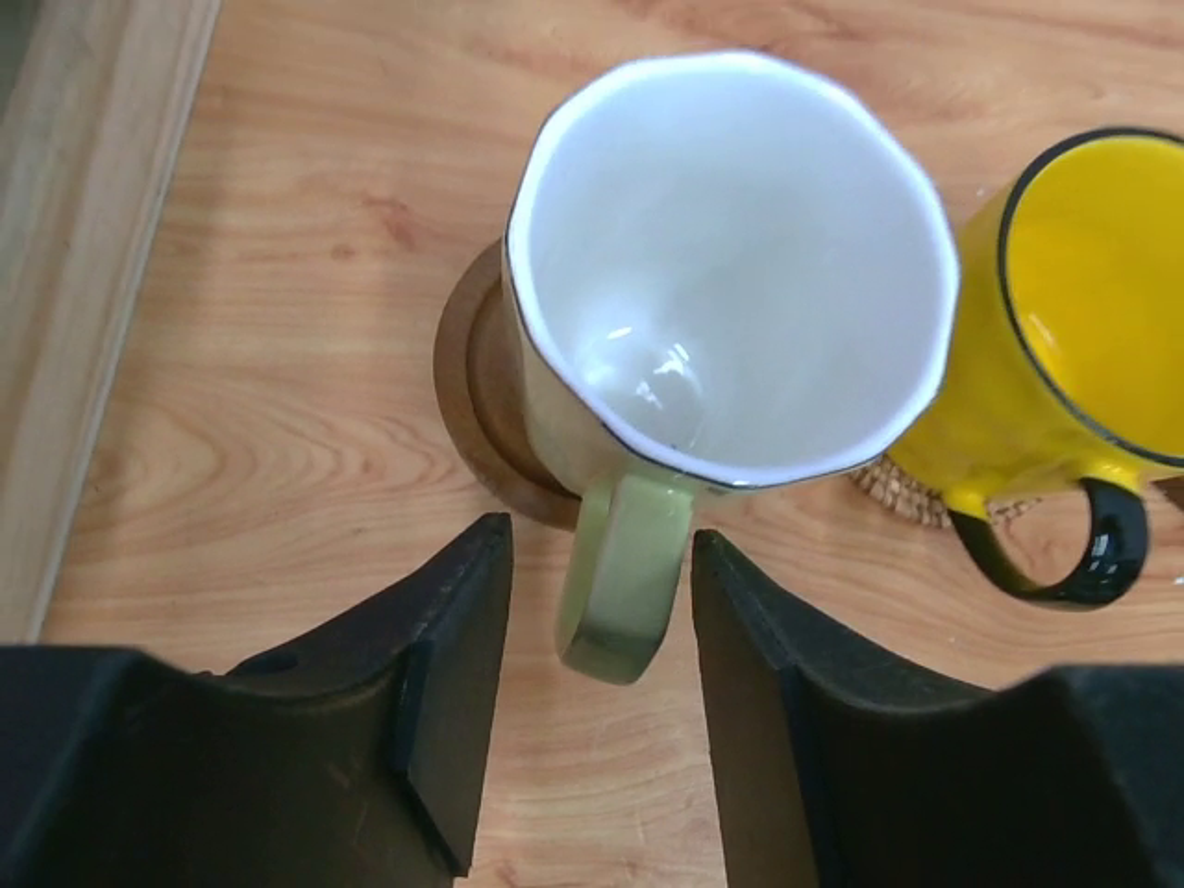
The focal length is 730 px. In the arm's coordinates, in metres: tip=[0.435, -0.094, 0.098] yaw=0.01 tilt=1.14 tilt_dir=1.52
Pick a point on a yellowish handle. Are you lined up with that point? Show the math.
Yellowish handle: at (635, 518)
Spot straight below the gripper: (599, 540)
Offset right in the image ≈ 0.003 m
Offset up in the image ≈ 0.001 m
Image right, in the arm's axes = (cos(yaw), sin(yaw)) = (cos(0.01), sin(0.01)) = (1.000, 0.010)
Image up, in the arm's axes = (-sin(yaw), cos(yaw)) = (-0.010, 1.000)
Move = offset right × image right + offset up × image up = 0.003 × (1.000, 0.010) + 0.001 × (-0.010, 1.000) = (0.003, 0.001) m
Target = tip + move = (0.435, -0.094) + (0.003, 0.001) = (0.438, -0.093) m
Distance to move = √(0.003² + 0.001²) = 0.003 m
Lined up (within 0.02 m)? 0.003 < 0.02, so yes
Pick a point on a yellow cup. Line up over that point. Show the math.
Yellow cup: at (1059, 398)
Spot straight below the gripper: (599, 540)
Offset right in the image ≈ 0.103 m
Offset up in the image ≈ 0.036 m
Image right, in the arm's axes = (cos(yaw), sin(yaw)) = (cos(0.01), sin(0.01)) = (1.000, 0.010)
Image up, in the arm's axes = (-sin(yaw), cos(yaw)) = (-0.010, 1.000)
Move = offset right × image right + offset up × image up = 0.103 × (1.000, 0.010) + 0.036 × (-0.010, 1.000) = (0.103, 0.037) m
Target = tip + move = (0.435, -0.094) + (0.103, 0.037) = (0.538, -0.057) m
Distance to move = √(0.103² + 0.037²) = 0.109 m
Lined up before moving (within 0.02 m)? 0.109 ≥ 0.02, so no
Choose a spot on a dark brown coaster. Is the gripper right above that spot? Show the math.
Dark brown coaster: at (474, 361)
Spot straight below the gripper: (599, 540)
Offset right in the image ≈ -0.034 m
Offset up in the image ≈ 0.065 m
Image right, in the arm's axes = (cos(yaw), sin(yaw)) = (cos(0.01), sin(0.01)) = (1.000, 0.010)
Image up, in the arm's axes = (-sin(yaw), cos(yaw)) = (-0.010, 1.000)
Move = offset right × image right + offset up × image up = -0.034 × (1.000, 0.010) + 0.065 × (-0.010, 1.000) = (-0.035, 0.065) m
Target = tip + move = (0.435, -0.094) + (-0.035, 0.065) = (0.400, -0.029) m
Distance to move = √((-0.035)² + 0.065²) = 0.074 m
Lined up (within 0.02 m)? 0.074 ≥ 0.02, so no
